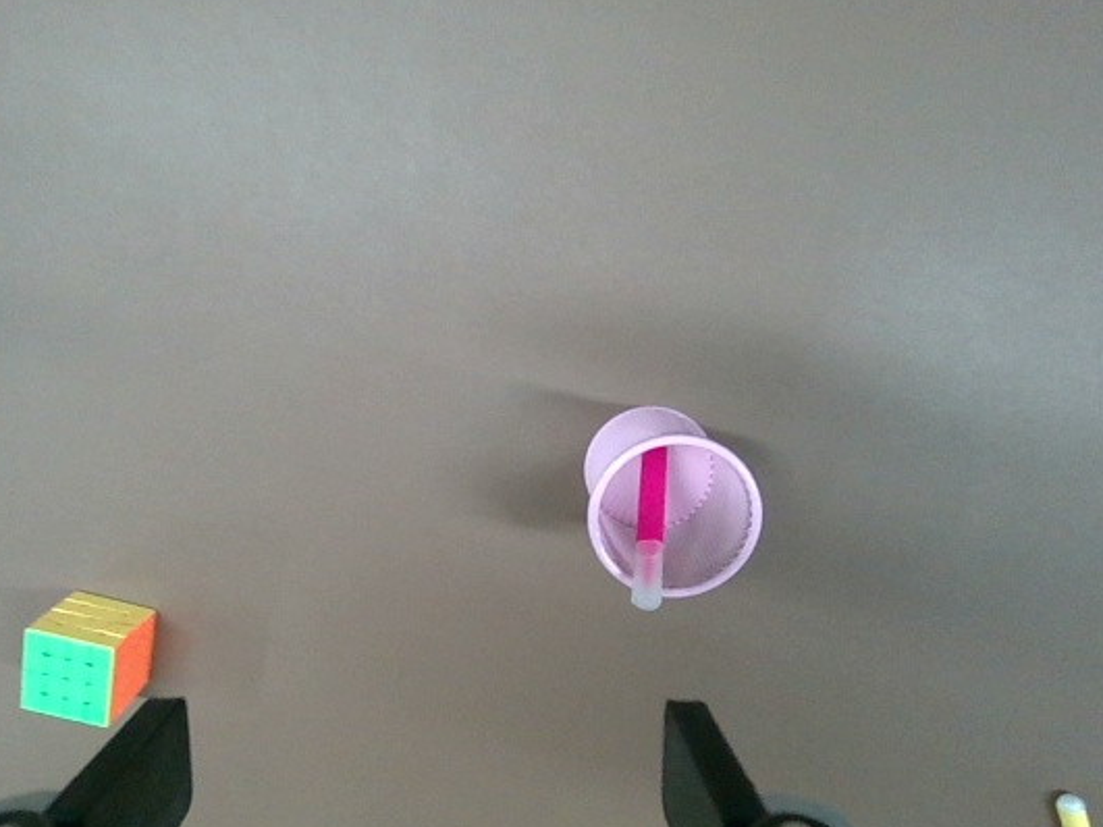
Operator: Width of the colour cube please. Give it in millimeters.
Robot: 81
Operator: Report the depth value at the colour cube. Give it in millimeters.
Robot: 512
Operator: What's the distance to the pink marker from the camera position in millimeters?
Robot: 430
